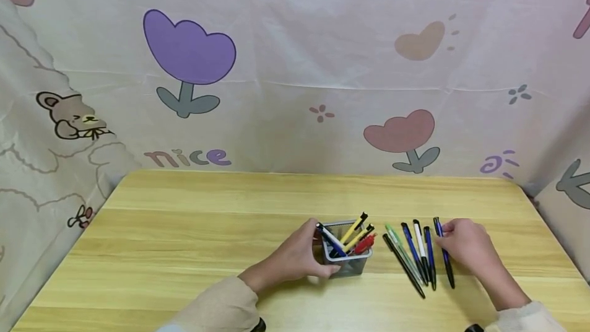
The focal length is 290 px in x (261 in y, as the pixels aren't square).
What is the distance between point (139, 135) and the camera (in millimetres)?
652

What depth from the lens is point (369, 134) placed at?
0.61 meters

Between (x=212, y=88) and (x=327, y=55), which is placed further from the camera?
(x=212, y=88)

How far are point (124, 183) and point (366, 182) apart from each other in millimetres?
595

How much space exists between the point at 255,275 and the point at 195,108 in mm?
364

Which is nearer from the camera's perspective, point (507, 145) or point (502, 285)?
point (502, 285)

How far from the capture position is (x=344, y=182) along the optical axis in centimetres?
73.0

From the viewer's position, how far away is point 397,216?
0.64 metres

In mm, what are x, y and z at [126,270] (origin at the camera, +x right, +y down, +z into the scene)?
(-313, 216, 568)

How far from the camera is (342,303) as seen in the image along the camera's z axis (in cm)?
51.7

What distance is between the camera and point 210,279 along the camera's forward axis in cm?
55.1

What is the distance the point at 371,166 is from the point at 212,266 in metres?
0.43

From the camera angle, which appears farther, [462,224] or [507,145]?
[507,145]

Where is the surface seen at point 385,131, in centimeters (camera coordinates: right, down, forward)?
(19.4, -8.2, 59.8)

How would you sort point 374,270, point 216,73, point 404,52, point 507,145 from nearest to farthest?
point 404,52, point 216,73, point 374,270, point 507,145

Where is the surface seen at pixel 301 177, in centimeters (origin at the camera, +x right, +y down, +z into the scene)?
(1.7, 3.1, 74.0)

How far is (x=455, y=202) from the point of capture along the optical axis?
669mm

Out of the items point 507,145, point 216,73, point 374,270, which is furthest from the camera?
point 507,145

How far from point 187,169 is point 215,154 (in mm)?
110

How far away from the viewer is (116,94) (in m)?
0.55

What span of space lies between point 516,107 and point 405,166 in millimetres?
269

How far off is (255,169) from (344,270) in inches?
13.48

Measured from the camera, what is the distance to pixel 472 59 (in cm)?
46.9
